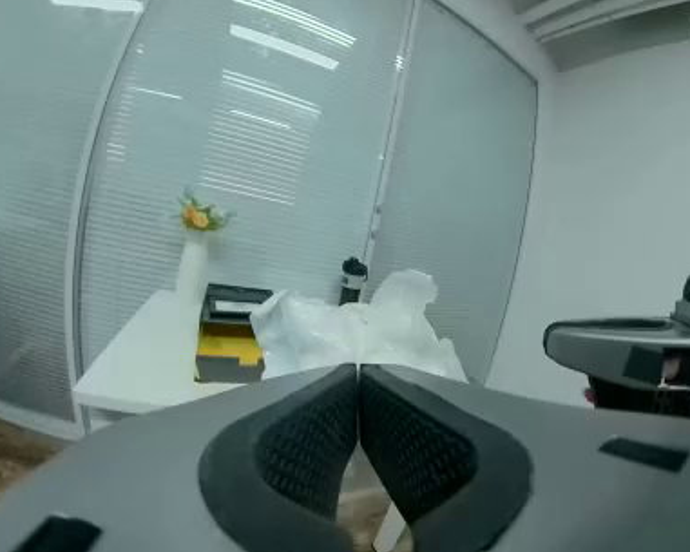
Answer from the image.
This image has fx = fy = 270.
Query: Check whether the distance from the camera to pixel (453, 248) exceeds 2 m.
Result: no
Query: Could you check which is nearer to the camera, pixel (446, 319) or pixel (323, 98)? Tell me briefly.
Result: Comparing pixel (446, 319) and pixel (323, 98), the smaller distance from the camera belongs to pixel (323, 98).
Query: If I'm looking through this camera, how far away is pixel (573, 390)? Tell me briefly.
Result: The camera is separated from pixel (573, 390) by 1.20 m.
Query: Looking at this photo, is pixel (221, 315) farther from the camera than pixel (533, 154)?
Result: no
Query: Could you estimate how far pixel (488, 196) is from the camera? Tell me briefly.
Result: Seen from the camera, pixel (488, 196) lies at a depth of 1.35 m.
Query: How much is the distance from pixel (573, 390) to pixel (453, 248)? Tell me briefly.
Result: Between pixel (573, 390) and pixel (453, 248), the distance is 1.05 m.
Query: Give the 3D distance separating pixel (488, 196) and pixel (323, 98). Tell me briefly.
Result: The straight-line distance between pixel (488, 196) and pixel (323, 98) is 1.02 m.
Query: Calculate the distance from pixel (533, 154) to pixel (446, 319). Tell me briefly.
Result: The real-world distance between pixel (533, 154) and pixel (446, 319) is approximately 1.24 m.
